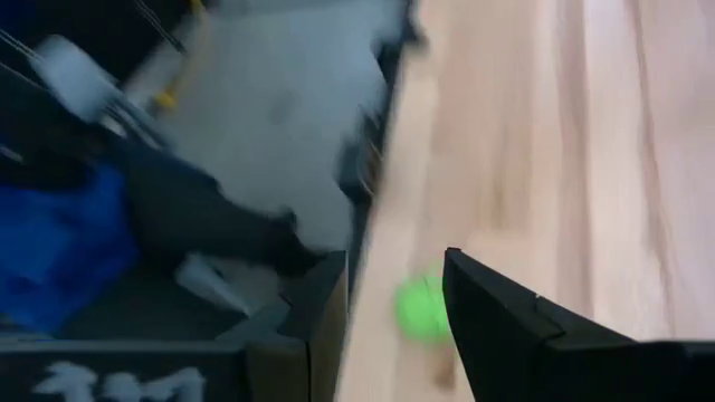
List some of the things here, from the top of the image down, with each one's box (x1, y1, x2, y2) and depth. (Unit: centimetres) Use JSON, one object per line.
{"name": "blue cloth", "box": [0, 165, 139, 332], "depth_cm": 63.2}
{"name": "green ball", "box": [395, 276, 451, 343], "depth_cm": 26.4}

